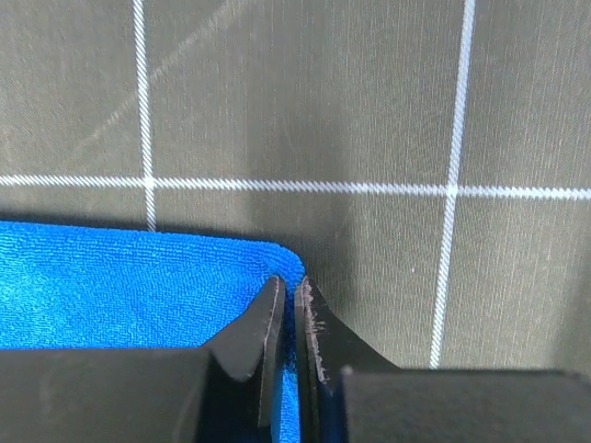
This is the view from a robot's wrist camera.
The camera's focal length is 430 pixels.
**Report the depth value at the spot at pixel (x=263, y=339). Roughly is fine.**
approx. 90 mm

**Measure the spot at pixel (x=541, y=352) to the spot at pixel (x=588, y=101), straight line. Roughly is fine.**
approx. 84 mm

**What is the distance between the spot at pixel (x=189, y=106) and the spot at pixel (x=33, y=157), measured point to point? Roughly is fine.**
approx. 64 mm

**Give me the depth of the spot at pixel (x=33, y=157). Roughly is fine.**
approx. 159 mm

**What is the depth value of the spot at pixel (x=588, y=101)? Roughly is fine.**
approx. 129 mm

**Depth of the spot at pixel (x=40, y=293) from the viewer? Roughly is fine.**
approx. 161 mm

**From where this photo was taken, how far away is the spot at pixel (x=189, y=106)? Roughly is fine.**
approx. 147 mm

